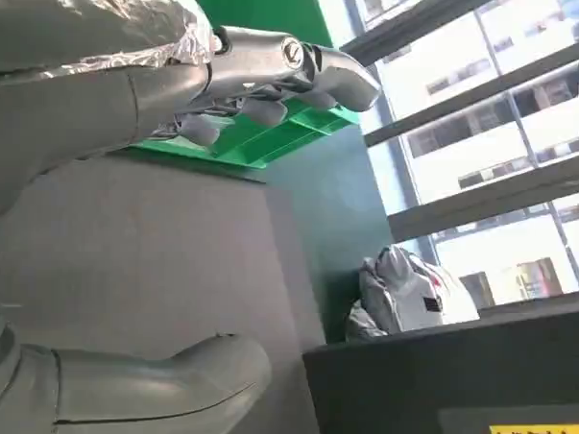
What's the depth to the spot at pixel <37, 194>? -> 18.6 cm
What's the depth to the spot at pixel <320, 379>? -> 32.8 cm
What's the depth to the spot at pixel <384, 426>? -> 29.9 cm
